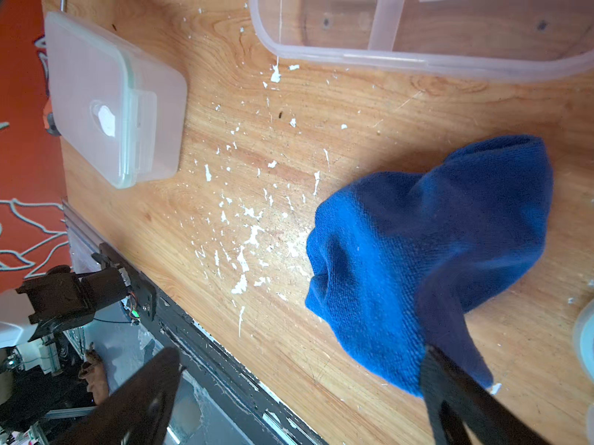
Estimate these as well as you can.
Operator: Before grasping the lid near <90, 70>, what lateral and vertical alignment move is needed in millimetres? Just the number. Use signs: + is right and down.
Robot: [-224, -100]
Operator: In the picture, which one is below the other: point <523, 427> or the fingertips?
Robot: point <523, 427>
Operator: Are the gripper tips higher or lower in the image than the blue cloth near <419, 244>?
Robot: lower
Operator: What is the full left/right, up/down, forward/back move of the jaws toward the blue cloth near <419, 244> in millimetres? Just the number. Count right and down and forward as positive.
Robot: [57, -23, 40]
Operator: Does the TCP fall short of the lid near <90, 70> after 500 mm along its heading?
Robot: no
